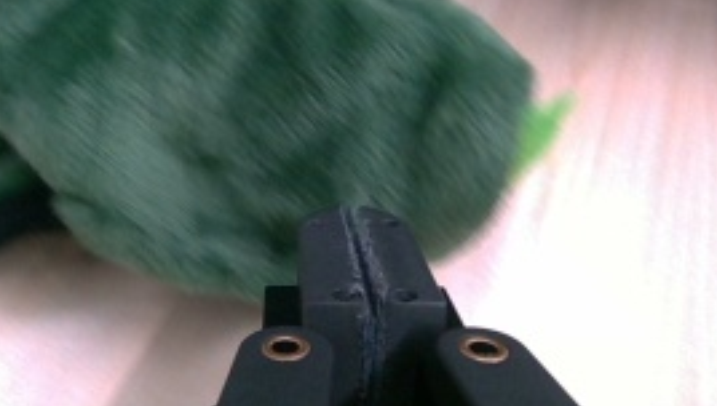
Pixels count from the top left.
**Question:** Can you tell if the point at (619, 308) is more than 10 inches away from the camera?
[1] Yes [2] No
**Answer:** [2] No

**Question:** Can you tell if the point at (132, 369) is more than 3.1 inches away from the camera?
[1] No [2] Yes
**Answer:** [2] Yes

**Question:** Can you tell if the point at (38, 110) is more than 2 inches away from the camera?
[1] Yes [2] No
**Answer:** [1] Yes

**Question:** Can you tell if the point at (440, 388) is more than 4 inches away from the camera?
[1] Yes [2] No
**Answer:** [2] No

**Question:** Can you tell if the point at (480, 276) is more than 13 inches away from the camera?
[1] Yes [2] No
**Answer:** [2] No

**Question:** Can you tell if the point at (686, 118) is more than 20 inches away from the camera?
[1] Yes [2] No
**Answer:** [2] No

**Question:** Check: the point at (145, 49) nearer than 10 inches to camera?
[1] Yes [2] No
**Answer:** [1] Yes

